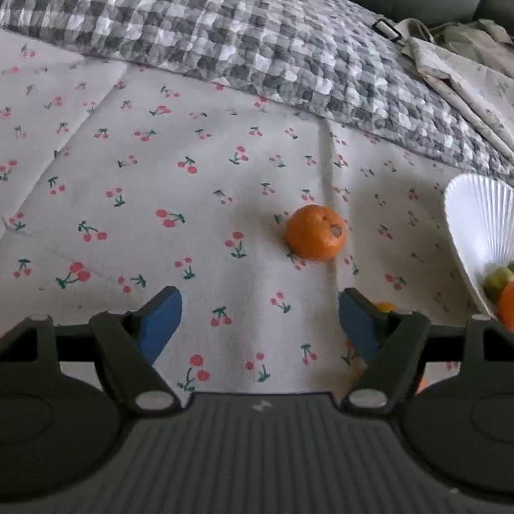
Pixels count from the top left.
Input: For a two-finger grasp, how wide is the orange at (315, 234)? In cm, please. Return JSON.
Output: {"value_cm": 3.7}
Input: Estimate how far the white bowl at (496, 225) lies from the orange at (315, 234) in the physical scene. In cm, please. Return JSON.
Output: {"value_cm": 21.3}
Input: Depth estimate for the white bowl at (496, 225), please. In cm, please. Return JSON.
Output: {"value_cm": 29.5}
